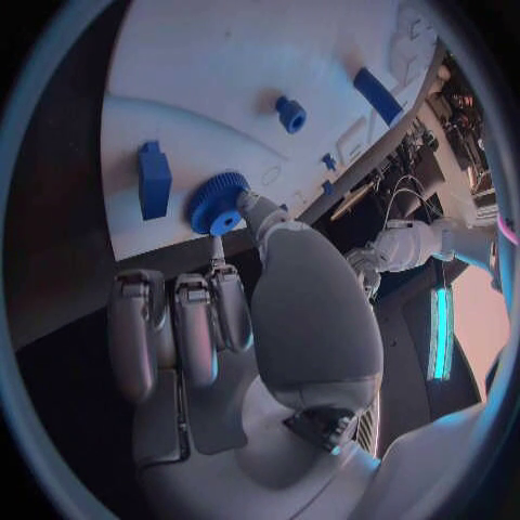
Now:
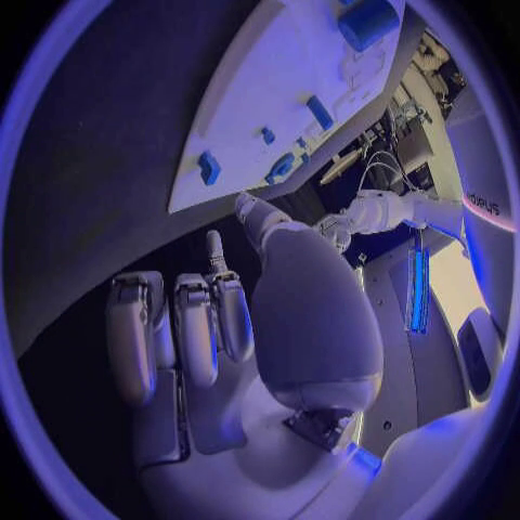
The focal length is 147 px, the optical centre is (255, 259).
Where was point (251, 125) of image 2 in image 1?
[268, 89]
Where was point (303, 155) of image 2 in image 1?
[325, 183]
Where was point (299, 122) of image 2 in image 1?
[335, 124]
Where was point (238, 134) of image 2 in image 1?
[241, 104]
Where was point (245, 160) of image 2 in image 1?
[254, 175]
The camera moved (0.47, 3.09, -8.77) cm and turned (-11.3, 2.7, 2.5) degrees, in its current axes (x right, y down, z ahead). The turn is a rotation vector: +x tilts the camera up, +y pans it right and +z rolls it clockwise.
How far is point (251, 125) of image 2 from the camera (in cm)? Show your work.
Same point in image 1: (268, 89)
Lens distortion: too large to triangulate
Depth ~ 13.0 cm
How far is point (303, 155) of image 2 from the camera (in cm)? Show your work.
Same point in image 1: (325, 183)
Lens distortion: too large to triangulate
Depth ~ 33.1 cm
